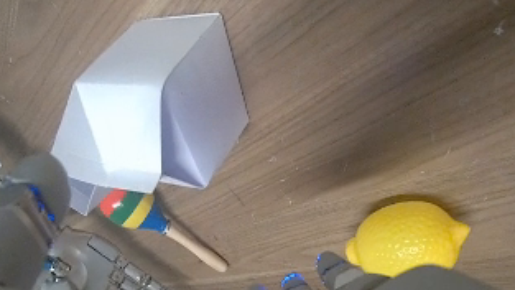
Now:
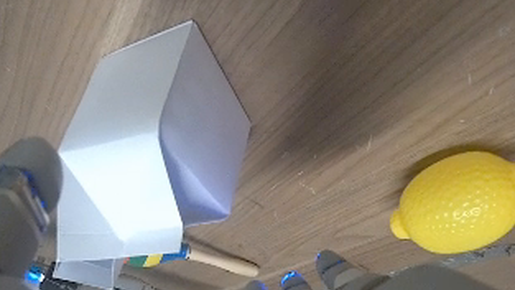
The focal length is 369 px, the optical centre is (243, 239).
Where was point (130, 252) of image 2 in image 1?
[111, 185]
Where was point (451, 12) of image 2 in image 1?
[425, 72]
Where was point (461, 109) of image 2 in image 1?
[423, 161]
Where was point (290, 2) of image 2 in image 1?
[301, 23]
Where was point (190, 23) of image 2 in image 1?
[217, 15]
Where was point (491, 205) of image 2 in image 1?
[427, 247]
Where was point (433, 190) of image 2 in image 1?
[385, 223]
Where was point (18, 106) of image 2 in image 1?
[54, 42]
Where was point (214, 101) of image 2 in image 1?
[220, 85]
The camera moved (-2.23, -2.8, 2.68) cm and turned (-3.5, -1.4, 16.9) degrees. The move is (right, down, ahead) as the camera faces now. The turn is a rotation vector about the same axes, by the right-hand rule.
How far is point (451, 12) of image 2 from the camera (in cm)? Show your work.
Match in image 1: (425, 72)
Lens distortion: small, but non-square pixels can throw off triangulation
Depth ≈ 17.8 cm
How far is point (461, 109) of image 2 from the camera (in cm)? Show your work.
Match in image 1: (423, 161)
Lens distortion: small, but non-square pixels can throw off triangulation
Depth ≈ 22.2 cm
